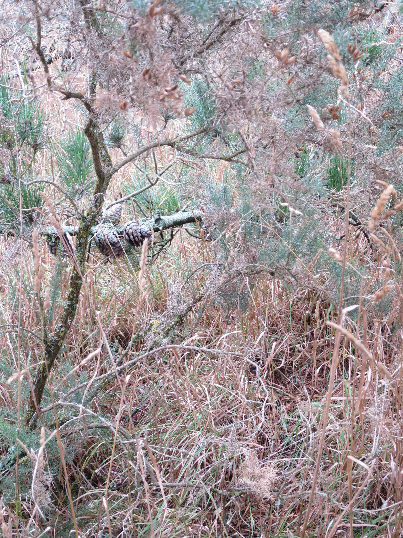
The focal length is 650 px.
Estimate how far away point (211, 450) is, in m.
1.222
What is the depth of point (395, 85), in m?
1.239
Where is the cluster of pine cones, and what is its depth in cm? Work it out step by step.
Position in the image: (109, 234)
Edges: (48, 245), (157, 217)
Size in pixels = sqrt((157 - 48)**2 + (245 - 217)**2) = 113 px
Actual size ~ 25.5 cm
Distance from the camera = focal length * actual size / size in pixels = 650 * 25.5 / 113 = 146.7 cm
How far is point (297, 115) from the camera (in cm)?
113.1
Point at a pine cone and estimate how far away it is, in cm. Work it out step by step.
Position in the image: (108, 240)
Edges: (97, 225), (118, 256)
Size in pixels = sqrt((118 - 97)**2 + (256 - 225)**2) = 37 px
Actual size ~ 8.5 cm
Distance from the camera = focal length * actual size / size in pixels = 650 * 8.5 / 37 = 149.3 cm
